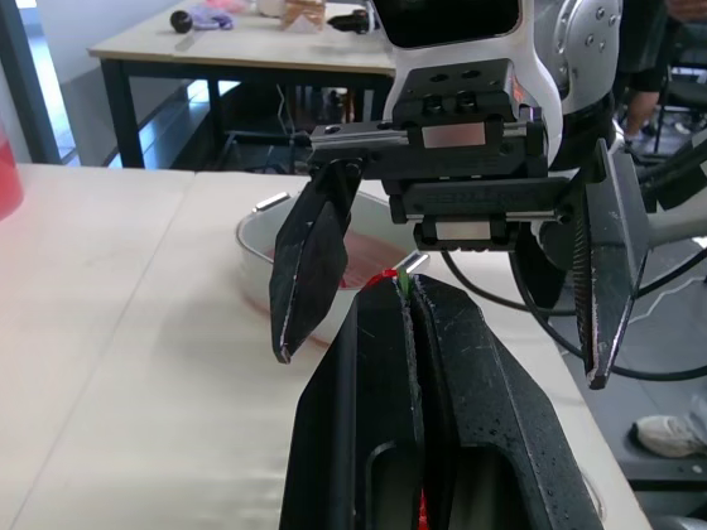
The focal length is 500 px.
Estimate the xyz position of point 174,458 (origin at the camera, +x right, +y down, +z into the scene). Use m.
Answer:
(-0.116, 0.126, 0.330)

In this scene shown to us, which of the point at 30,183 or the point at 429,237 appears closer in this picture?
the point at 429,237

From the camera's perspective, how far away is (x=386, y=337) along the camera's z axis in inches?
2.82

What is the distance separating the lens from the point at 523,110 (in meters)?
0.146

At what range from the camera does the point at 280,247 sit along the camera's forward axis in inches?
5.43

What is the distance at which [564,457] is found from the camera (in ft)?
0.199

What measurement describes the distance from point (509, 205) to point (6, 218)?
60.6cm

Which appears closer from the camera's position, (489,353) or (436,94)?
(489,353)

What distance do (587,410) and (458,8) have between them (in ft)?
1.090

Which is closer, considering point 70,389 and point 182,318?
point 70,389

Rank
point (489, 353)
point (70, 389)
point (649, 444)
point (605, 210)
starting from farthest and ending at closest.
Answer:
point (649, 444) > point (70, 389) > point (605, 210) > point (489, 353)

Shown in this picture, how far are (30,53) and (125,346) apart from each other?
93.6 centimetres

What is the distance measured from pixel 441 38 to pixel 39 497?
33.6 cm

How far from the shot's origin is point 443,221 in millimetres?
170

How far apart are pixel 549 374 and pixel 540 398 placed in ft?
1.187

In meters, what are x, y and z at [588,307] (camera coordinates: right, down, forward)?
(0.050, 0.009, 0.105)

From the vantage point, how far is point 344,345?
7.2cm

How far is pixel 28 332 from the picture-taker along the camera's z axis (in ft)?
1.375

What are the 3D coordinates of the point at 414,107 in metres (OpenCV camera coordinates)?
(0.018, -0.046, 0.145)

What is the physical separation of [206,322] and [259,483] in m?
0.163

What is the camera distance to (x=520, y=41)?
14.5cm

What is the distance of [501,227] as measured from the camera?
16.3 centimetres

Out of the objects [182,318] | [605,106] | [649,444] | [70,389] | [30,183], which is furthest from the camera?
[649,444]
